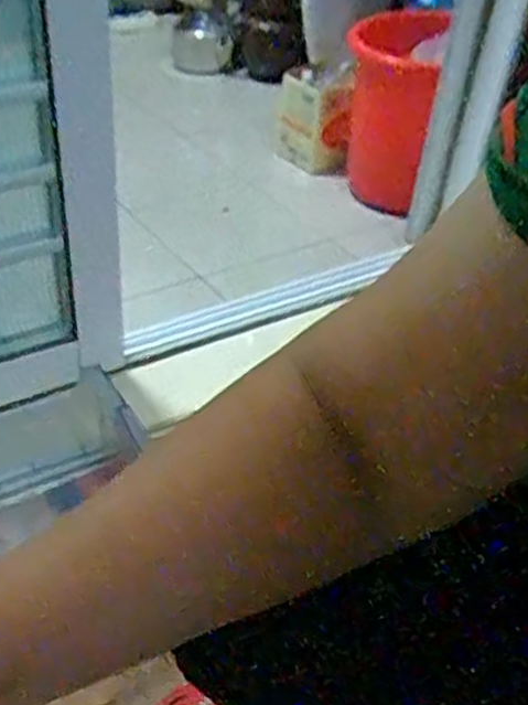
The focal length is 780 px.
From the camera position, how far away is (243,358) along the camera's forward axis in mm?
1342

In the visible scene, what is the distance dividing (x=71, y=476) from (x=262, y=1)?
1690 millimetres

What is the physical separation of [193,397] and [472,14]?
0.735 meters

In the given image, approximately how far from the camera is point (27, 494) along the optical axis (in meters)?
0.988

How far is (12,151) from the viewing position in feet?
3.148

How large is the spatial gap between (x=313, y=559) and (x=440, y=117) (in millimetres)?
1269

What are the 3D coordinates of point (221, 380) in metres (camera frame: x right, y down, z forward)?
(-0.075, 0.050, 1.322)

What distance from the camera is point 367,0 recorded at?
5.934 ft

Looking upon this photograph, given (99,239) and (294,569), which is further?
(99,239)

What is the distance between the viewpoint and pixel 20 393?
1133mm

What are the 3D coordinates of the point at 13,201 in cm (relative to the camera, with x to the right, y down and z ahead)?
(-32.2, -19.2, 99.4)

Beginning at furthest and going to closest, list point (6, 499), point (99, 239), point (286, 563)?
point (99, 239)
point (6, 499)
point (286, 563)

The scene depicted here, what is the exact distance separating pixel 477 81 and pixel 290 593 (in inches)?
48.61

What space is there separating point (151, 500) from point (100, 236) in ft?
2.886

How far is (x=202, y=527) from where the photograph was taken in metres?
0.330

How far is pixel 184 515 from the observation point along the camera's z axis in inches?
12.85

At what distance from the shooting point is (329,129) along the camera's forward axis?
5.909 ft

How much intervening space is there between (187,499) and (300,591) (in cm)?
6.8

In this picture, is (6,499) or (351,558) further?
(6,499)

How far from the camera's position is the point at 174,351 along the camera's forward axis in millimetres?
1272

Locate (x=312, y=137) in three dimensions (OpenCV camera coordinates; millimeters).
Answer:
(93, -452, 1792)

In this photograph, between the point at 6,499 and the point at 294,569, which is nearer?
the point at 294,569

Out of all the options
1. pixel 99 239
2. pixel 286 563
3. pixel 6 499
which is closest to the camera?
pixel 286 563
